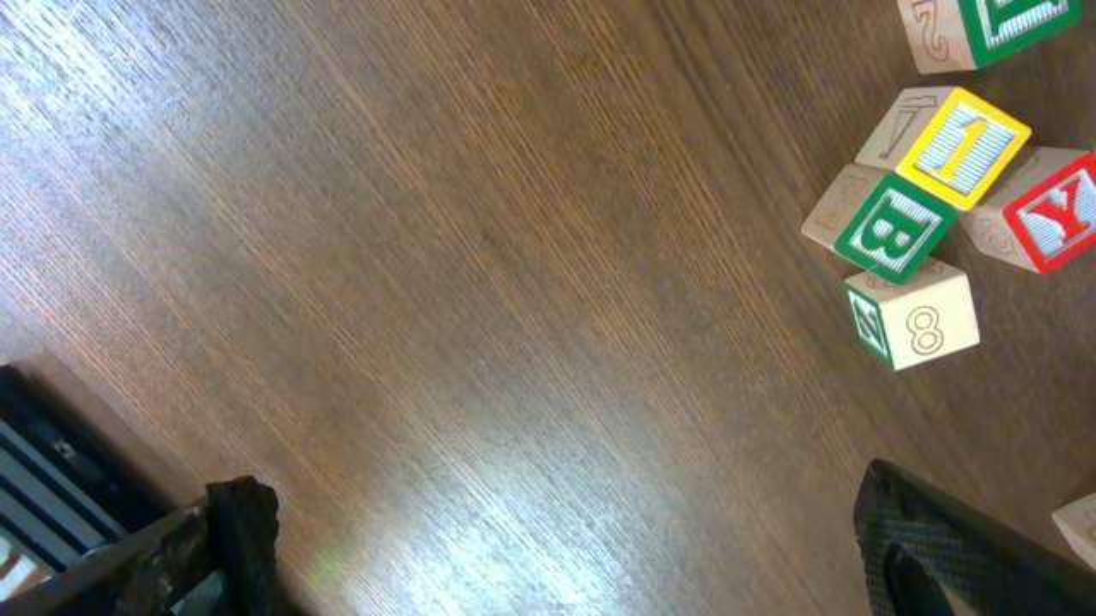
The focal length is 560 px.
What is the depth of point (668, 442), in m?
0.26
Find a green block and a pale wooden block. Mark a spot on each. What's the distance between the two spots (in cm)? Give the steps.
Green block: at (903, 219), depth ≈ 18.6 cm
Pale wooden block: at (915, 317), depth ≈ 19.7 cm
Difference across the image ≈ 3.5 cm
Depth difference = 19.7 − 18.6 = 1.1 cm
Total distance = √(difference across the image² + depth difference²) = √(3.5² + 1.1²) = 3.7 cm
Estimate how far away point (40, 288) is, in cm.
24.9
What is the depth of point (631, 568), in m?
0.28
